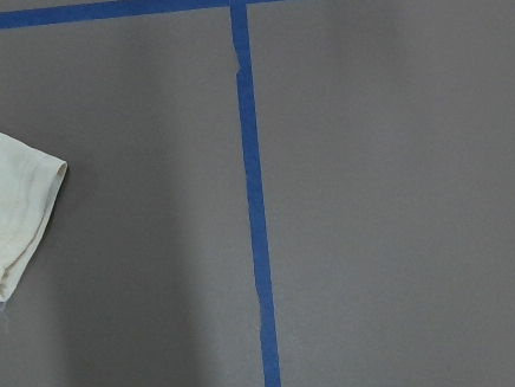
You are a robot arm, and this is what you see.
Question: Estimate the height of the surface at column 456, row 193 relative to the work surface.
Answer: 0.0 cm

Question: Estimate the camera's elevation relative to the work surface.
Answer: 33.1 cm

